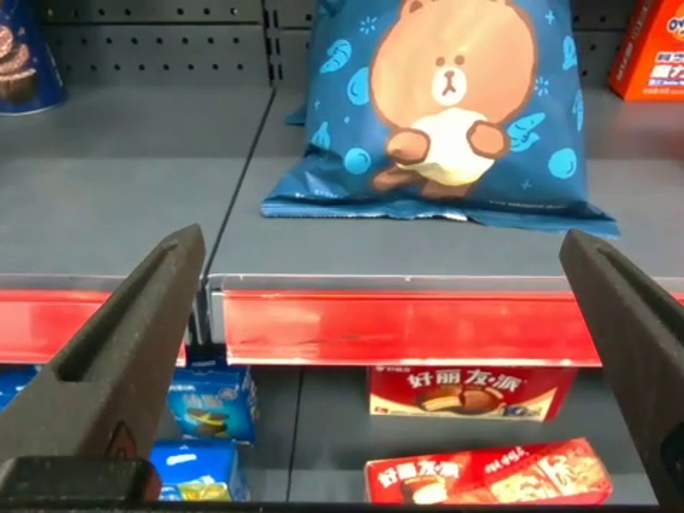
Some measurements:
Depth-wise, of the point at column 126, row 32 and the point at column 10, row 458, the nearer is the point at column 10, row 458.
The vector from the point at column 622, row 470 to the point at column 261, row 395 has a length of 50.5 centimeters.
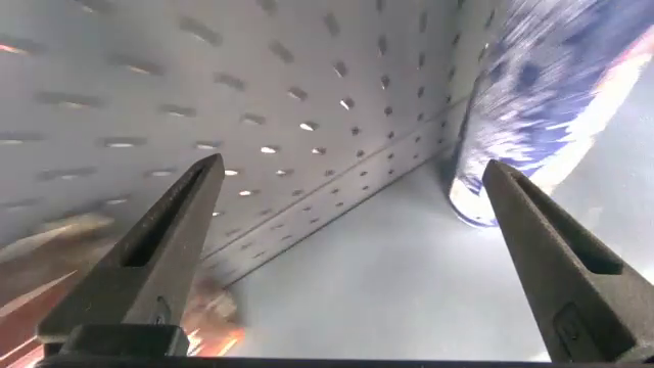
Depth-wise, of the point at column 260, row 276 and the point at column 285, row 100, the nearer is the point at column 285, row 100.
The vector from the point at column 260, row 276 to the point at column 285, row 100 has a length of 16.0 centimeters.
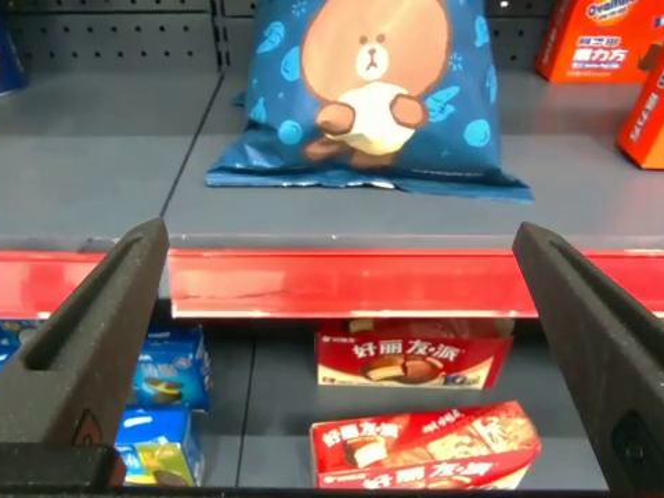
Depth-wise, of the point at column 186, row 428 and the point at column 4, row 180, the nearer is the point at column 4, row 180.
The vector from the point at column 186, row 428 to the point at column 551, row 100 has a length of 51.5 centimeters.
